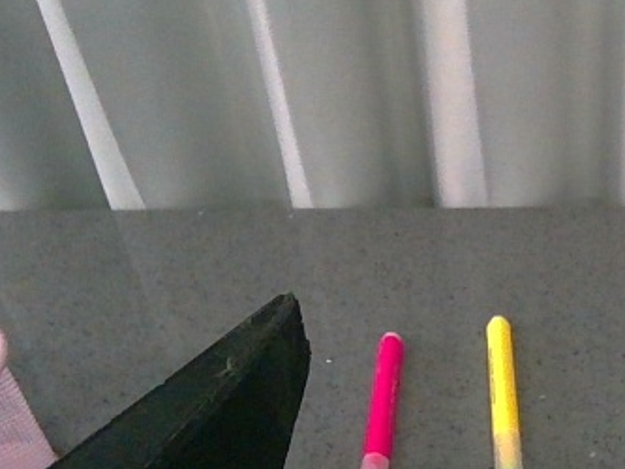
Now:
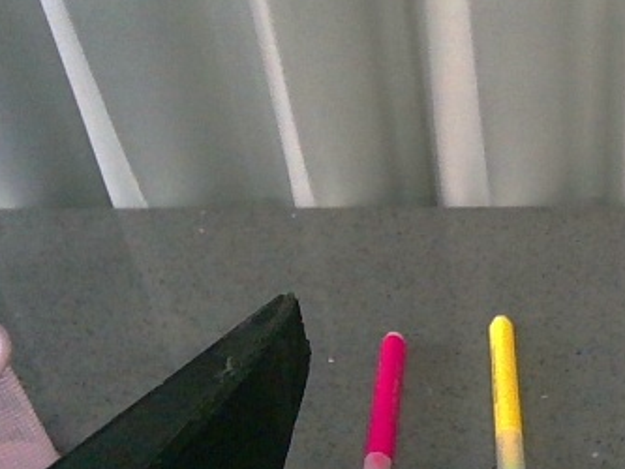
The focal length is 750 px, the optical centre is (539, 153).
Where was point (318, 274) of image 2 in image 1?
[315, 275]
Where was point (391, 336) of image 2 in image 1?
[388, 337]
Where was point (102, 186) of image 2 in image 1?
[99, 188]
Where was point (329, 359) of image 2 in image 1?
[326, 359]
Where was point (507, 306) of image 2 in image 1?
[505, 307]
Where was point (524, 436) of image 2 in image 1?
[521, 436]
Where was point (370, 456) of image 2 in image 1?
[368, 457]
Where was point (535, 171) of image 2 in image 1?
[533, 172]
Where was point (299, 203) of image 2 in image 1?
[296, 204]
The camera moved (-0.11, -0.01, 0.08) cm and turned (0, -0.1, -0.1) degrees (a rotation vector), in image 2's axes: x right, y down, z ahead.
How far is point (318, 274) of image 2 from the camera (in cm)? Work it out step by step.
Match in image 1: (315, 275)
Lens distortion: small
With the camera's turn undone = (315, 275) rotated by (0, 0.1, 0.1) degrees = (316, 275)
Shift in x = 316 - 318 = -2 px, too small to triangulate
Estimated depth ~ 57.4 cm
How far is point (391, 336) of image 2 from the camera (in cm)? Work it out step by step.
Match in image 1: (388, 337)
Lens distortion: small
With the camera's turn undone = (388, 337) rotated by (0, 0.1, 0.1) degrees = (389, 337)
Shift in x = 389 - 391 = -2 px, too small to triangulate
Estimated depth ~ 49.4 cm
